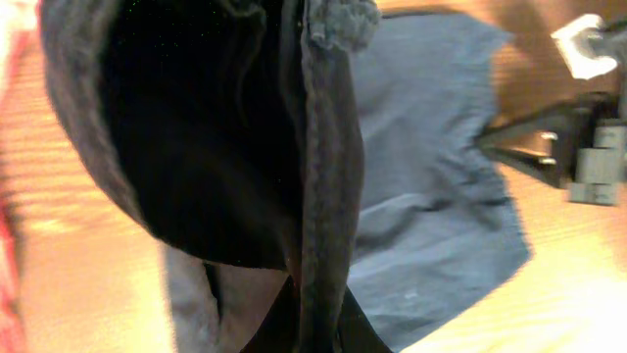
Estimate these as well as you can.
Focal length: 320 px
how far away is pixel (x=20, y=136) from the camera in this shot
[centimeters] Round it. 25 cm
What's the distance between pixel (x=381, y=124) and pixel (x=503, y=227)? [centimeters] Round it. 16 cm
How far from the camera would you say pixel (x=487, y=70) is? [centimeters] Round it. 31 cm
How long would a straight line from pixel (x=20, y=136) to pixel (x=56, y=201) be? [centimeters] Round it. 6 cm
